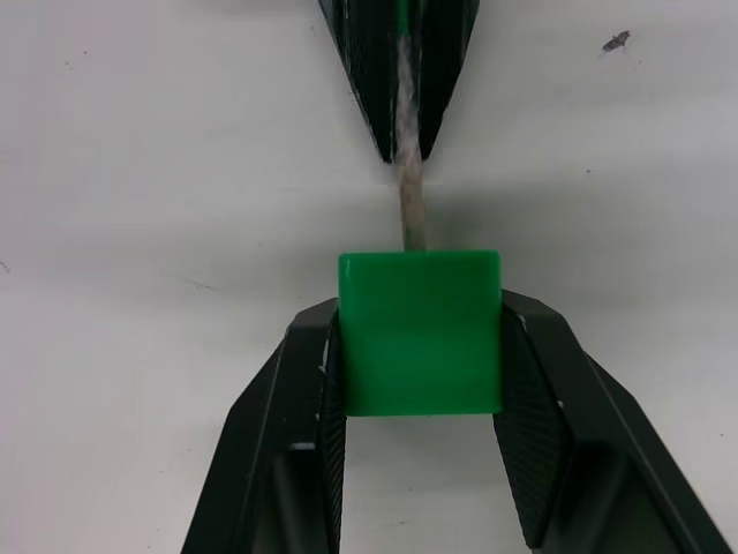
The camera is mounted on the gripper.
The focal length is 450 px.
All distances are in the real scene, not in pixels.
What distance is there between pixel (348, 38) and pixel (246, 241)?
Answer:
~0.049 m.
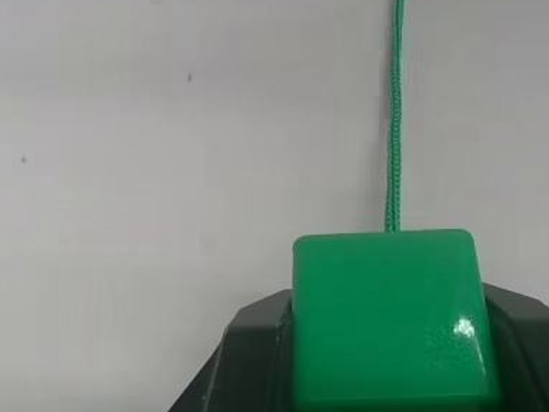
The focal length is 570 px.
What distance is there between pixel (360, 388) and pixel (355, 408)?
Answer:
~0.003 m.
